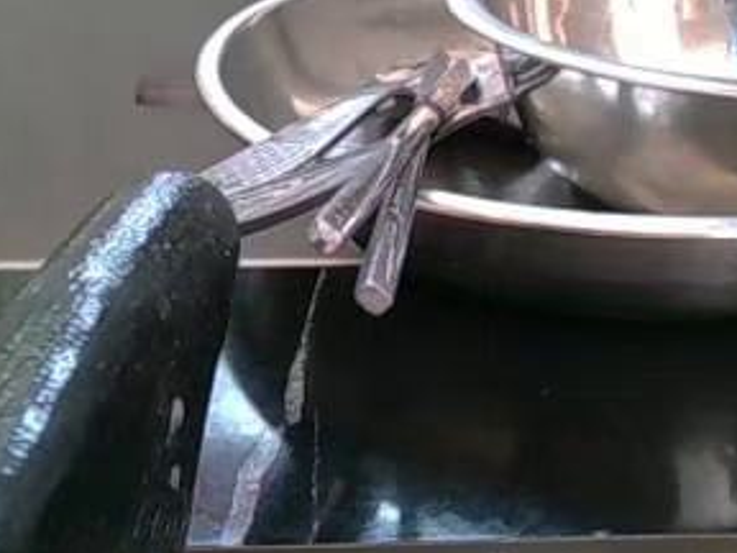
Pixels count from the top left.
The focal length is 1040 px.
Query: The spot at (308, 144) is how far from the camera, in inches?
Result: 6.5in
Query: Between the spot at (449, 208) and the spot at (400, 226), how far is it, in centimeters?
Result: 1.3cm
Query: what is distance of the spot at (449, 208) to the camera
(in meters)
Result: 0.169m
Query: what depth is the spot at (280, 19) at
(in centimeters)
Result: 24.9cm
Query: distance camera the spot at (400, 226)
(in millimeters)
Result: 159mm
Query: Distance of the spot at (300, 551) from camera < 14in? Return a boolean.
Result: true
